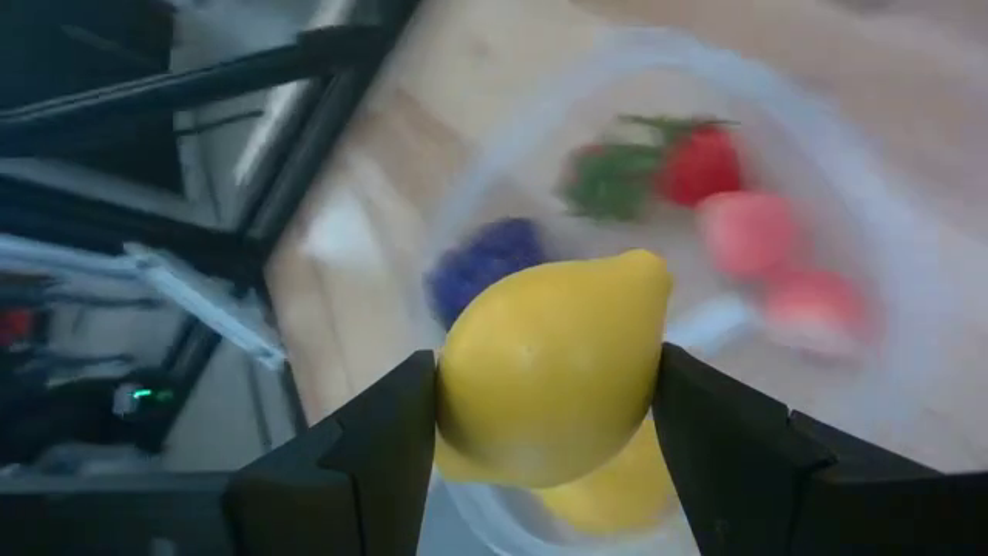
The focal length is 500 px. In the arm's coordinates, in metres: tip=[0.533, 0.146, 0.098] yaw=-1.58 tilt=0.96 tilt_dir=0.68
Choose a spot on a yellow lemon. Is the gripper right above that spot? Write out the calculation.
Yellow lemon: at (551, 371)
Going straight down, the gripper lands at: (544, 366)
Offset right in the image ≈ 0.012 m
Offset up in the image ≈ -0.003 m
Image right, in the arm's axes = (cos(yaw), sin(yaw)) = (cos(-1.58), sin(-1.58)) = (-0.009, -1.000)
Image up, in the arm's axes = (-sin(yaw), cos(yaw)) = (1.000, -0.009)
Move = offset right × image right + offset up × image up = 0.012 × (-0.009, -1.000) + (-0.003) × (1.000, -0.009) = (-0.003, -0.012) m
Target = tip + move = (0.533, 0.146) + (-0.003, -0.012) = (0.530, 0.134) m
Distance to move = √((-0.003)² + (-0.012)²) = 0.012 m
Lined up (within 0.02 m)? 0.012 < 0.02, so yes
